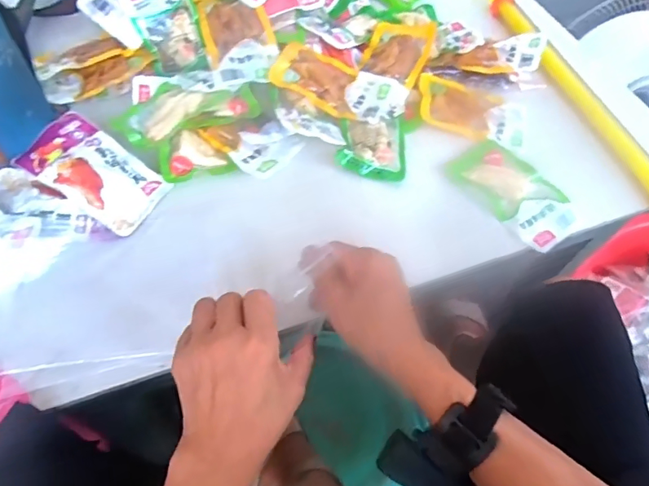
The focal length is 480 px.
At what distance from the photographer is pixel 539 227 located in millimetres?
498

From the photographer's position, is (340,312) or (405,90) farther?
(405,90)

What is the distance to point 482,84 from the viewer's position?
598 mm

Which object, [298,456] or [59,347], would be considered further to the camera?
[298,456]

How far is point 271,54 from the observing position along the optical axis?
0.556m

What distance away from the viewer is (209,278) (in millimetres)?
442

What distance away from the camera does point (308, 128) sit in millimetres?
501

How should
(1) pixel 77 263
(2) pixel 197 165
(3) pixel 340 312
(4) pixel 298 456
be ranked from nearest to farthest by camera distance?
(3) pixel 340 312 < (1) pixel 77 263 < (2) pixel 197 165 < (4) pixel 298 456

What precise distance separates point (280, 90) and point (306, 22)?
0.118 metres

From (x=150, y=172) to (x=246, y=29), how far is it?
0.671 feet

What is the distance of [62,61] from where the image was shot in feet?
1.836

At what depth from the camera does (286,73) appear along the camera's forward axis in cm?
54.6

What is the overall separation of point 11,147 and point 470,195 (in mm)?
466

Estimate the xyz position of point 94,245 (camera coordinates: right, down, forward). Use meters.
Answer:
(-0.217, 0.003, 0.452)

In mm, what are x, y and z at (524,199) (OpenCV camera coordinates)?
(212, -46, 509)

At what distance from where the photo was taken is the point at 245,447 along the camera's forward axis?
31.1 cm

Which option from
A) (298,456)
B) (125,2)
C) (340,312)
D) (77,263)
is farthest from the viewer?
(298,456)

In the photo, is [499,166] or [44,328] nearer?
[44,328]

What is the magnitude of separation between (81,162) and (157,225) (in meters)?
0.096

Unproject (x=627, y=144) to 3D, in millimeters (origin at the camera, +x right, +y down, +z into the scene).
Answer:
(339, -110, 537)

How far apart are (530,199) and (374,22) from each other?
0.306m

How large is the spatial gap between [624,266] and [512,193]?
0.526 m

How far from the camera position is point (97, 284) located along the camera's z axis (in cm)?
43.0
